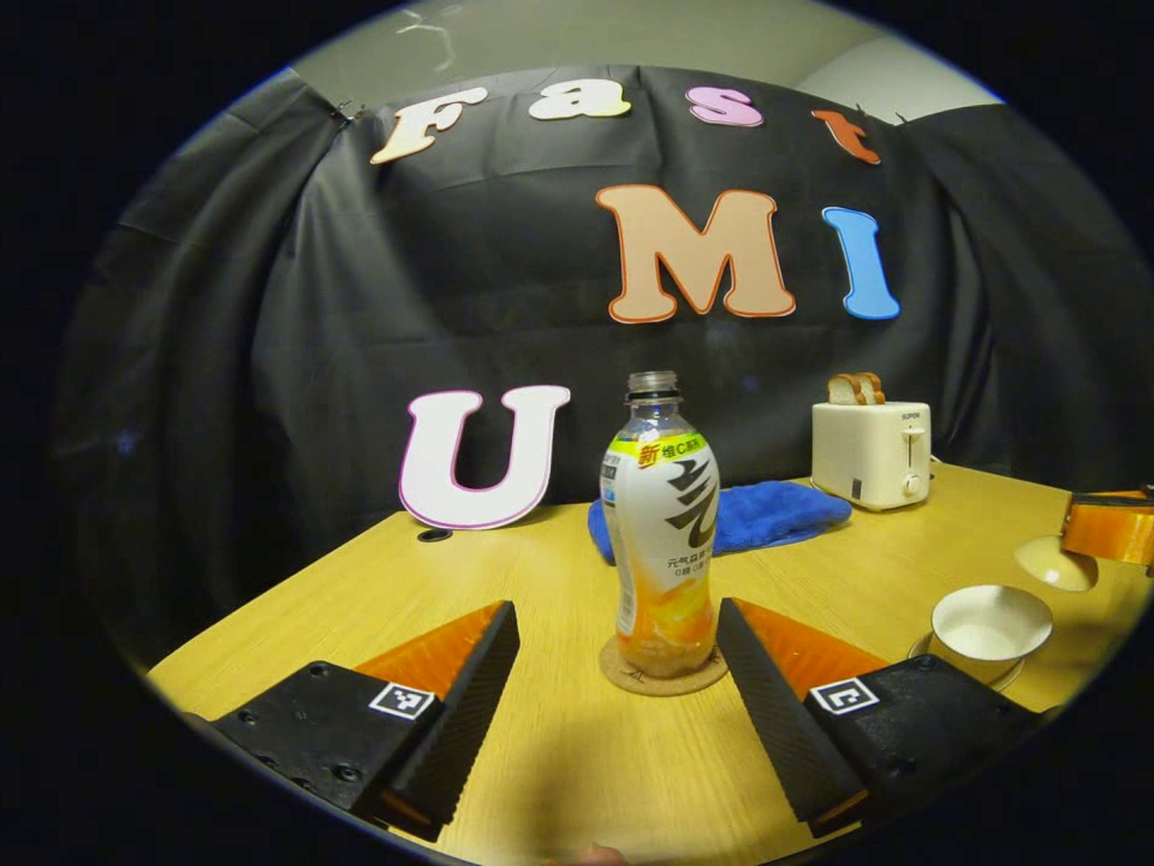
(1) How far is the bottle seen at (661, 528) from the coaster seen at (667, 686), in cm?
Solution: My estimate is 12.4 centimeters.
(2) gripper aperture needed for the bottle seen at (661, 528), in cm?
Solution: About 5.4 centimeters.
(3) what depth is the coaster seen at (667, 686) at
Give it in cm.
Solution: 18.9 centimeters, roughly.
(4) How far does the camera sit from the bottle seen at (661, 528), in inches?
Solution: 6.9 inches, roughly.
